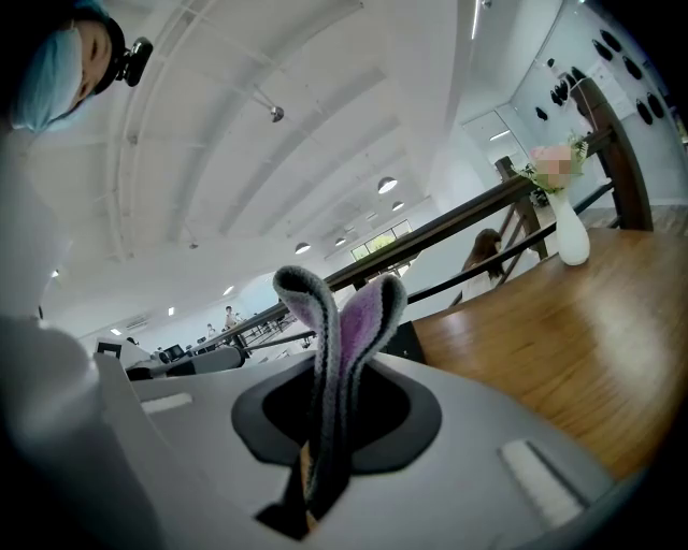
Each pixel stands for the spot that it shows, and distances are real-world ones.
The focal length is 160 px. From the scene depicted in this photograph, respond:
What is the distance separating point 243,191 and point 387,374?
4895 millimetres

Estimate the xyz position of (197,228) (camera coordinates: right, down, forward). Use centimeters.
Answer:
(-405.5, -126.2, 363.0)

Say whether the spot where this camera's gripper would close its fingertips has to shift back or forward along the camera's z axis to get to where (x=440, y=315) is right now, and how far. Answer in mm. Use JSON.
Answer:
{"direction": "forward", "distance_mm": 445}

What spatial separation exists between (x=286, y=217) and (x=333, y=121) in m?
3.588

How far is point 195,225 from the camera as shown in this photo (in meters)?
3.491

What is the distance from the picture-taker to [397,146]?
3.846 meters

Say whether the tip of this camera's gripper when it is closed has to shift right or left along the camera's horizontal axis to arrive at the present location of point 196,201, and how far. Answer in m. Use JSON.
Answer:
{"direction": "left", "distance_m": 3.410}

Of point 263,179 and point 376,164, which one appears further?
point 376,164

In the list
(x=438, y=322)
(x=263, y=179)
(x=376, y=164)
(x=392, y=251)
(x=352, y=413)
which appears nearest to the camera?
(x=352, y=413)

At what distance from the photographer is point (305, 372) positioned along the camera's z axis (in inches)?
2.96

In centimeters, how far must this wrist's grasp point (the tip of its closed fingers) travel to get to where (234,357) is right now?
15.6

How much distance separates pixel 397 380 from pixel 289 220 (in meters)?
6.349

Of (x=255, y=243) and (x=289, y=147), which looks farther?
(x=255, y=243)

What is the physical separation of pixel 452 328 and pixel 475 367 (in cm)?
17.4

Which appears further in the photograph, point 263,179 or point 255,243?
point 255,243

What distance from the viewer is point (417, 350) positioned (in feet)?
1.198

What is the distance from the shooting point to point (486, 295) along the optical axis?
1.541 feet

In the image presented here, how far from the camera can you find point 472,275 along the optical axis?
57.6 centimetres

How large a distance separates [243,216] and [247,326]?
4461 millimetres

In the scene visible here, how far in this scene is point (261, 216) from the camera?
491.7 cm

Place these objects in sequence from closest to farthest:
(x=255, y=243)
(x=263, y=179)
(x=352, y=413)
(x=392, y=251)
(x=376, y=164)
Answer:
(x=352, y=413) < (x=392, y=251) < (x=263, y=179) < (x=376, y=164) < (x=255, y=243)

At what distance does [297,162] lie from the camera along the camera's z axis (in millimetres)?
3605

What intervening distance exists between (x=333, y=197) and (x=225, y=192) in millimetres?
3371

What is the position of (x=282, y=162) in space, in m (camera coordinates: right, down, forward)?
(-1.450, -2.696, 3.421)

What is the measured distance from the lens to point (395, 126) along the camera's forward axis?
10.629 feet

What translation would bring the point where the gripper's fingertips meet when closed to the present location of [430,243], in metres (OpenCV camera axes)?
(0.372, -0.176, 0.513)

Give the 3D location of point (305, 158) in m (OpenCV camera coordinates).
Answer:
(-0.904, -2.898, 3.589)
